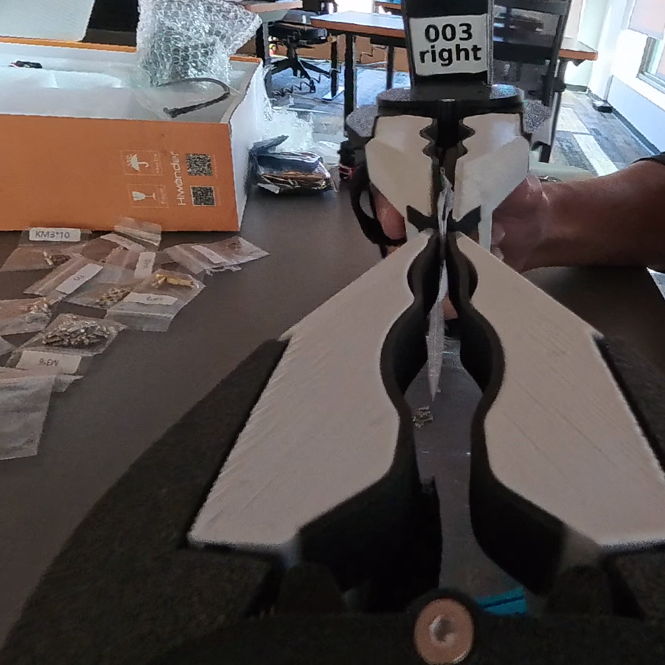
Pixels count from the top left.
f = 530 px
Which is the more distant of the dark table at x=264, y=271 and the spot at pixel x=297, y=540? dark table at x=264, y=271
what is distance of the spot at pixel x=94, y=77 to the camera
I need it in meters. 0.598
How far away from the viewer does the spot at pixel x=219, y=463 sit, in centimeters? 8.0
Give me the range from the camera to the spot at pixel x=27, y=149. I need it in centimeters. 41.3
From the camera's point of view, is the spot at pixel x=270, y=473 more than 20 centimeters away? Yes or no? No.
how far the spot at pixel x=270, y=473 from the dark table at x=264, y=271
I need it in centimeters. 33.8
